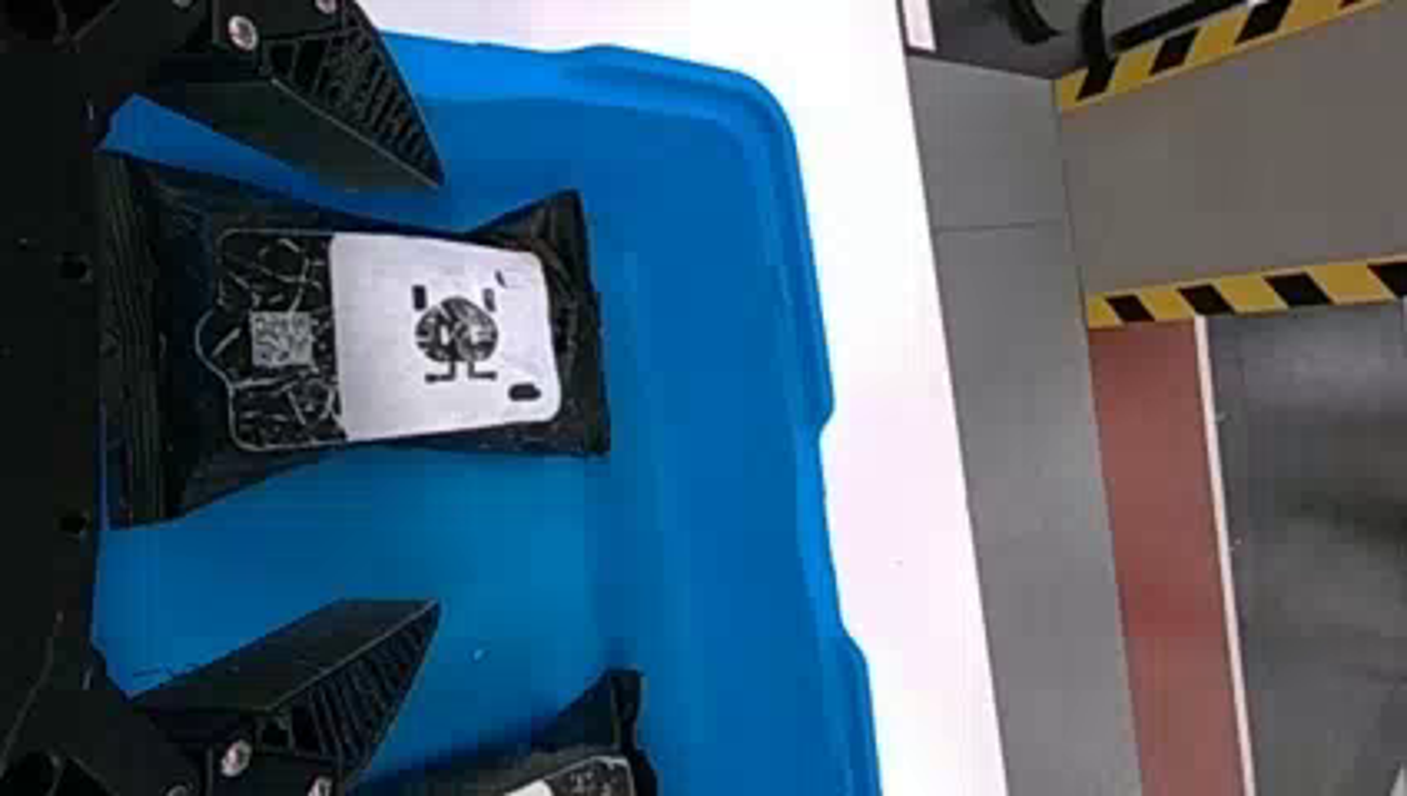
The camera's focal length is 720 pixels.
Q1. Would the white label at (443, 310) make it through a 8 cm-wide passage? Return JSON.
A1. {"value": true}

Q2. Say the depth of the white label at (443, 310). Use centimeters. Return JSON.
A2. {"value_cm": 21}

